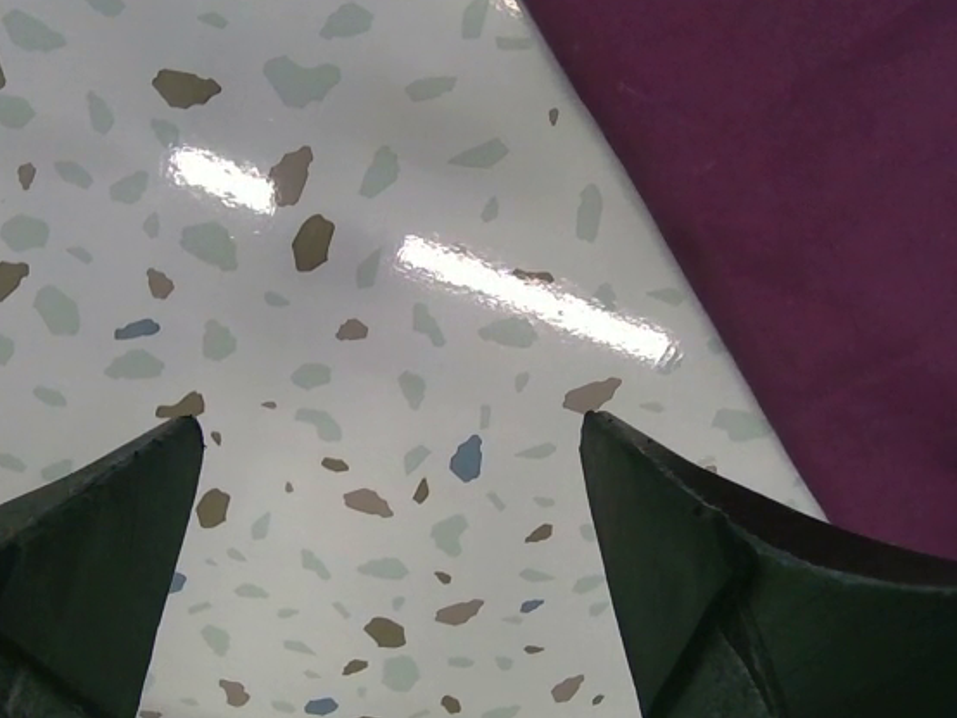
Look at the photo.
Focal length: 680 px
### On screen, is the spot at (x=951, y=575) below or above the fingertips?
below

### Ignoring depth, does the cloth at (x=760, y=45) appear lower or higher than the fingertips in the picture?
higher

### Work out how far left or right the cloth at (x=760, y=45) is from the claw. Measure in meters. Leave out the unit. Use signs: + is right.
0.108

